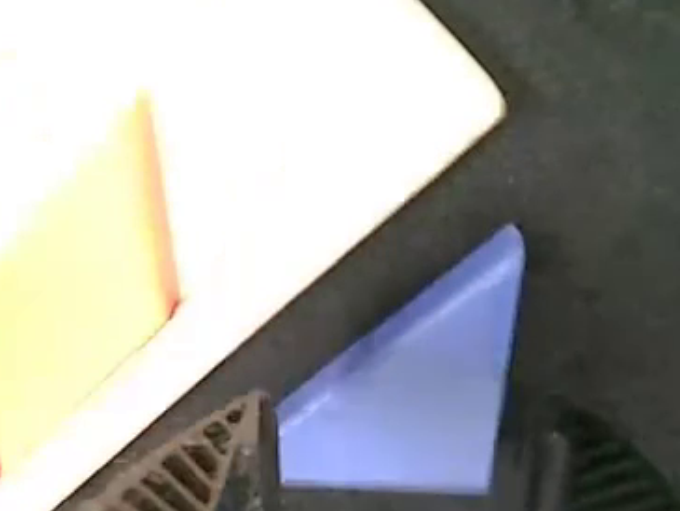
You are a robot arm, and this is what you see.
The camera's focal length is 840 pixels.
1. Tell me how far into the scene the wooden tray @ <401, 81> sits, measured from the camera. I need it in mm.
118
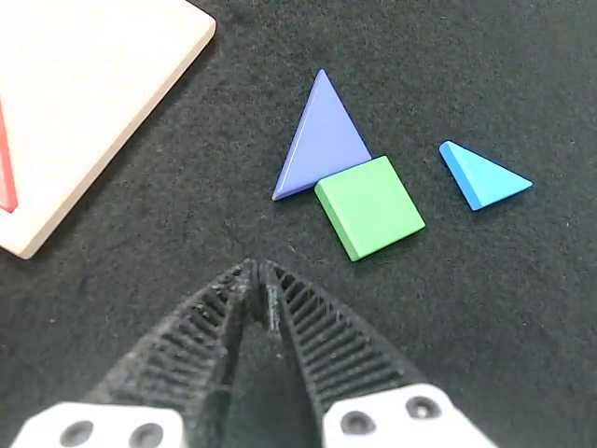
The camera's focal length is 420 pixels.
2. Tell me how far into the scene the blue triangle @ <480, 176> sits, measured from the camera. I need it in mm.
196
